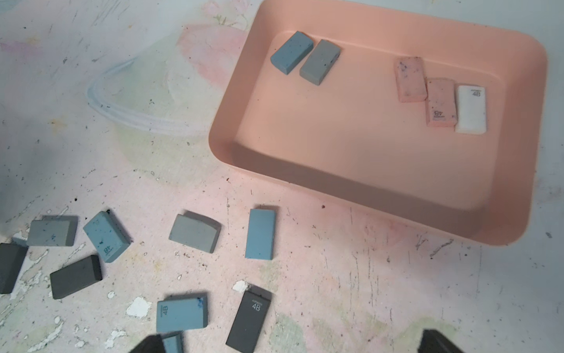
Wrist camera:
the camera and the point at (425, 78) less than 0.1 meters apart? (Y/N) N
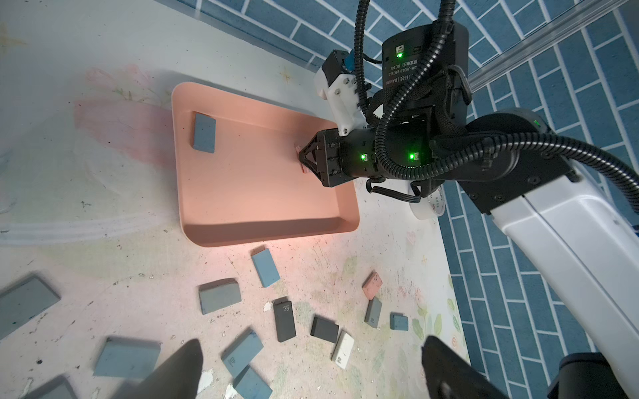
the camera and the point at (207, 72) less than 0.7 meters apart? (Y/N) Y
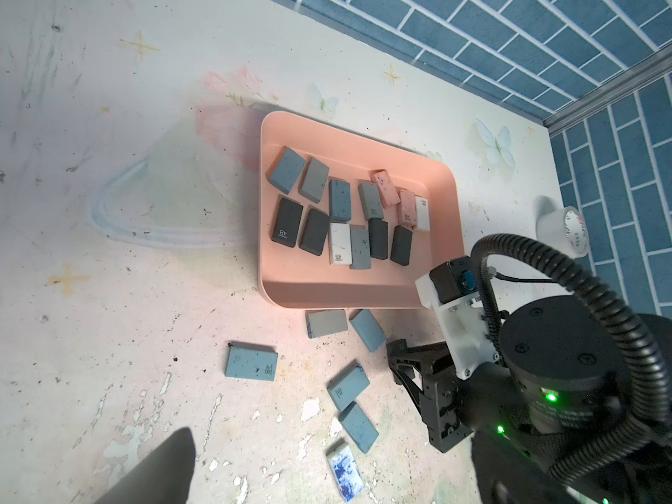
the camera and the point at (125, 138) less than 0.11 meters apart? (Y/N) N
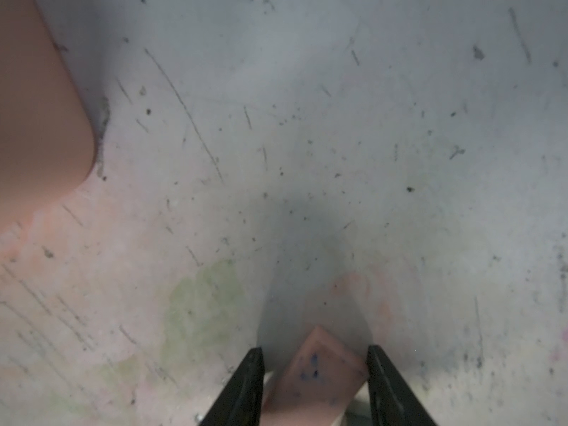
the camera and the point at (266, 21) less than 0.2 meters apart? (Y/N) Y
